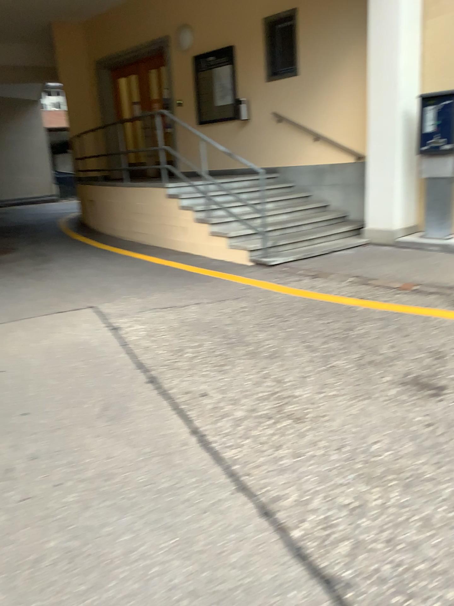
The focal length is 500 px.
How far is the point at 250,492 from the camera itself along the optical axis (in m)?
2.11

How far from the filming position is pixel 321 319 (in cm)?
403

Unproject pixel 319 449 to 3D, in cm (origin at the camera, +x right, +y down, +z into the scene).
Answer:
(44, 72, 237)

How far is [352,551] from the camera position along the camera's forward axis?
1.79 meters

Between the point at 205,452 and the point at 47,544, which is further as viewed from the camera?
the point at 205,452

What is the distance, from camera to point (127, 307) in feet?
14.4

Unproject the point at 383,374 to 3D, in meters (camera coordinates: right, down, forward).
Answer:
(0.97, 0.48, 3.08)

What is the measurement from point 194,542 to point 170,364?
5.05 ft

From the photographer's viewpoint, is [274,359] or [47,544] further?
[274,359]

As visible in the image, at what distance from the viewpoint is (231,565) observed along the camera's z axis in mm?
1757

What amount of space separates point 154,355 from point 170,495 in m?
1.44

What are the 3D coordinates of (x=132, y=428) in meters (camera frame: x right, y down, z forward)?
(-0.49, 0.69, 2.60)

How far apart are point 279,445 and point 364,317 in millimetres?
1907

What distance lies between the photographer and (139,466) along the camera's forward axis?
230 cm

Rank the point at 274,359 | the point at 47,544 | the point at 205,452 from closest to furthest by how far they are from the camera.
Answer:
the point at 47,544
the point at 205,452
the point at 274,359

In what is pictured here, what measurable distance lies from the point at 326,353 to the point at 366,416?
2.74ft

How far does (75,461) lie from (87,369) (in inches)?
39.2

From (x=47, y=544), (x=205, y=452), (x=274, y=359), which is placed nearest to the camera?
(x=47, y=544)

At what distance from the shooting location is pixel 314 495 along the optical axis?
2.07 m

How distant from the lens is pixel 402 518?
6.32 ft

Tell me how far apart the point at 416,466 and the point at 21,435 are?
1942 mm

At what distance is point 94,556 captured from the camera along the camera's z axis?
182 centimetres
